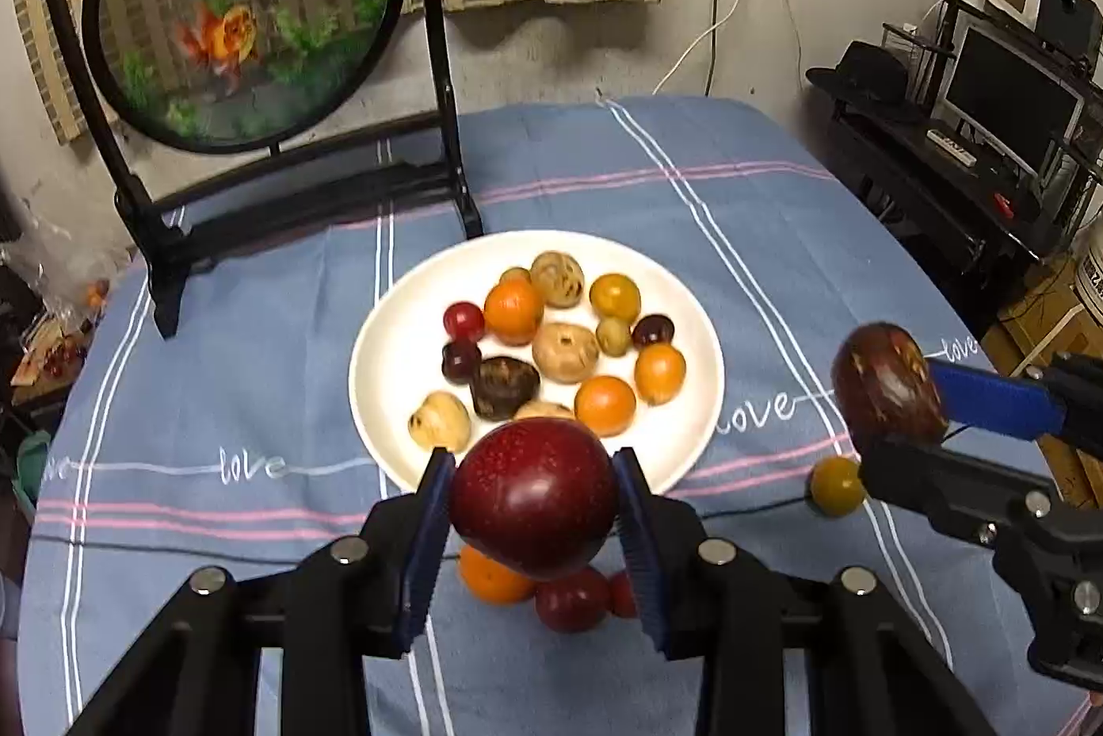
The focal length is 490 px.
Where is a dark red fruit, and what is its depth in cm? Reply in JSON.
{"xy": [532, 491], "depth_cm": 9.7}
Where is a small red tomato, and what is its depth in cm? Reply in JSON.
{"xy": [572, 602], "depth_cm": 21.9}
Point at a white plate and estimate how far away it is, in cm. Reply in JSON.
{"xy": [396, 355], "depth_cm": 35.0}
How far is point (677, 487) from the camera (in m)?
0.288
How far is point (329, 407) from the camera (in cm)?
33.6
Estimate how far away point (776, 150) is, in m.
0.533
